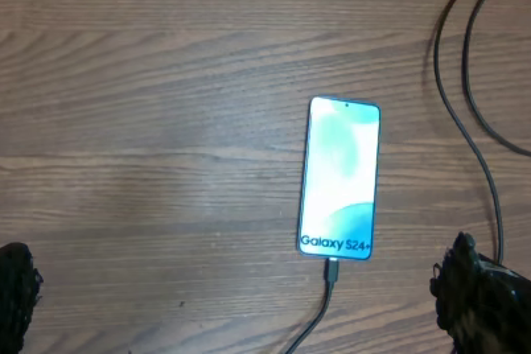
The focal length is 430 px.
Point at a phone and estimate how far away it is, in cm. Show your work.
Position in the image: (342, 138)
Endpoints: (334, 256), (345, 101)
Apparent span = sqrt((345 - 334)^2 + (256 - 101)^2) = 155 px
True span: about 15.6 cm
Distance from the camera = focal length * true span / apparent span = 430 * 15.6 / 155 = 43.3 cm
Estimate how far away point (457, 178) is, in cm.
45.7
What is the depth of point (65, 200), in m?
0.402
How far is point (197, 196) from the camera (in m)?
0.419
